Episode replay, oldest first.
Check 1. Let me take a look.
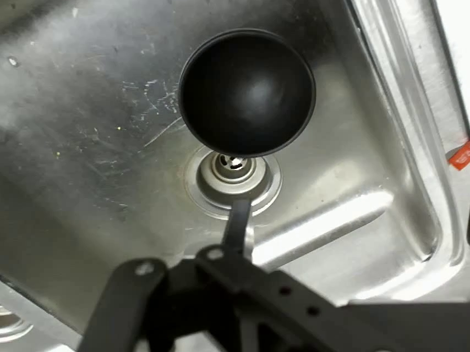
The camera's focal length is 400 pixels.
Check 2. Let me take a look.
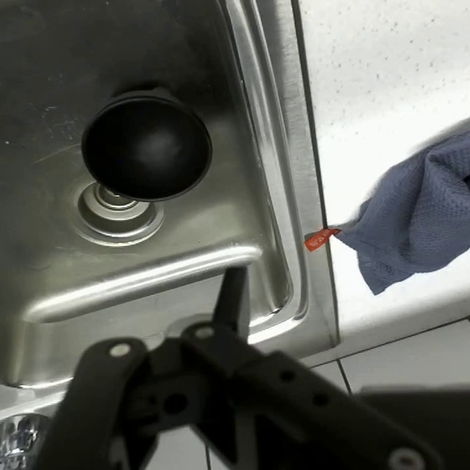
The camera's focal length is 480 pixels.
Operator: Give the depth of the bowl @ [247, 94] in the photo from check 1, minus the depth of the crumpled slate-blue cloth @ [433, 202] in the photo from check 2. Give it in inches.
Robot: -2.7 inches.
